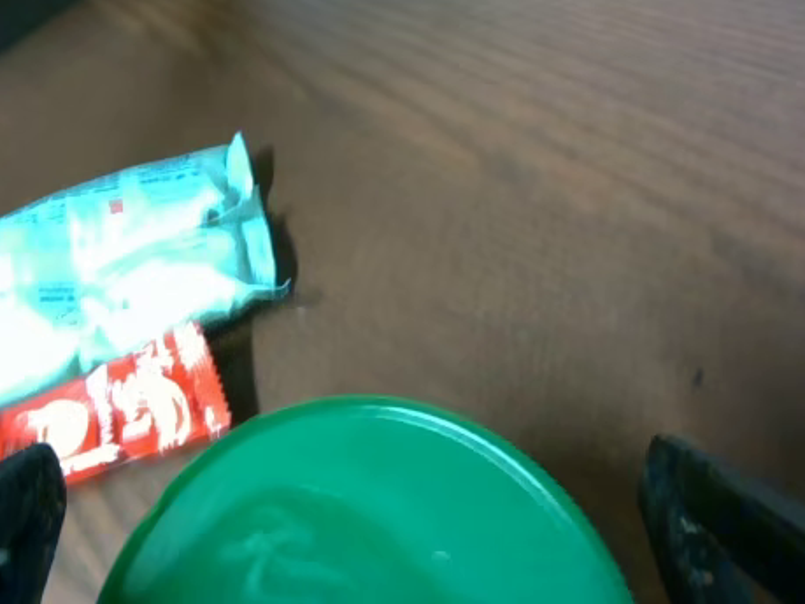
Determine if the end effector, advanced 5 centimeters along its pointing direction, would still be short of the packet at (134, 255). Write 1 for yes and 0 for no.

1

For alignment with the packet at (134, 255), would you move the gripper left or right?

I'd say left.

